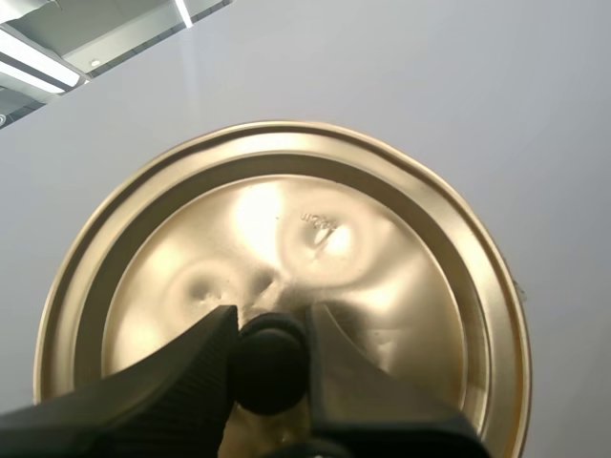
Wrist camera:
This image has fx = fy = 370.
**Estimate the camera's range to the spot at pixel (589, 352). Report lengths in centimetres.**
Roughly 41.0 cm.

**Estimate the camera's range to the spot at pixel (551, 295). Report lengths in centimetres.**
Roughly 38.9 cm.

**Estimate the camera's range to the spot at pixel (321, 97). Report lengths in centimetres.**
Roughly 35.9 cm.

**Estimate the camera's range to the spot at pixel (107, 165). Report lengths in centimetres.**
Roughly 34.6 cm.

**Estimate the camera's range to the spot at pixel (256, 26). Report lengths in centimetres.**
Roughly 37.1 cm.

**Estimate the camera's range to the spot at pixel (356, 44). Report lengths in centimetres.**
Roughly 36.6 cm.

